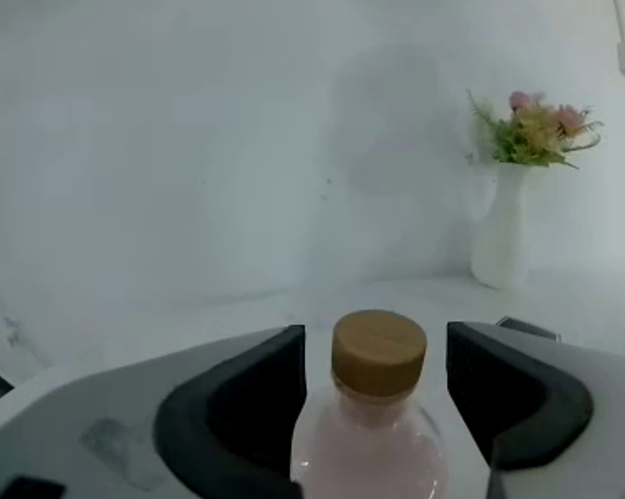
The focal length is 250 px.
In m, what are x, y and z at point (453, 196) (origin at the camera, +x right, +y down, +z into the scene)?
(0.231, -0.083, 0.367)

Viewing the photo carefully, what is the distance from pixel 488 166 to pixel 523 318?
261 mm

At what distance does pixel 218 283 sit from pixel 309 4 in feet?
1.612

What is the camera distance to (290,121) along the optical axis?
1.179 ft

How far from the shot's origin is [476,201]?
0.366 m

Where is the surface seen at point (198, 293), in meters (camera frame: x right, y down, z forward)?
(-0.199, 0.080, 0.447)

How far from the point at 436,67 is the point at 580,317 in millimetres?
445

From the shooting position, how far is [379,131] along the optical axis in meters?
0.351

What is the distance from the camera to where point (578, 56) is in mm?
250

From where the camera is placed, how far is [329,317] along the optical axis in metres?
0.289

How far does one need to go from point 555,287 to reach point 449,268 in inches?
7.73

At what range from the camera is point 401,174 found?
1.201 feet

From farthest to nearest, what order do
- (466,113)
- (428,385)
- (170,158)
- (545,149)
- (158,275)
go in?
(158,275) → (170,158) → (466,113) → (545,149) → (428,385)

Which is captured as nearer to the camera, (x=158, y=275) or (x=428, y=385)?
(x=428, y=385)

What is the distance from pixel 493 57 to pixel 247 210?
1.670 ft

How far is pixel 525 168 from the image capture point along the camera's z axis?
10.66 inches

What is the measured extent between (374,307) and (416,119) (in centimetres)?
29.2

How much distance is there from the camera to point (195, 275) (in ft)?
1.440

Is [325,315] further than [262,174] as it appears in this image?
No

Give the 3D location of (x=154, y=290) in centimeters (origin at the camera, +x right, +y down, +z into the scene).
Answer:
(-29.0, 8.1, 45.5)

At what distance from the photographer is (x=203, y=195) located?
15.79 inches

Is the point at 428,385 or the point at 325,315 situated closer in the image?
the point at 428,385

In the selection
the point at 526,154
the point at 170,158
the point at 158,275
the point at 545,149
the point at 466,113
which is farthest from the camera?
the point at 158,275
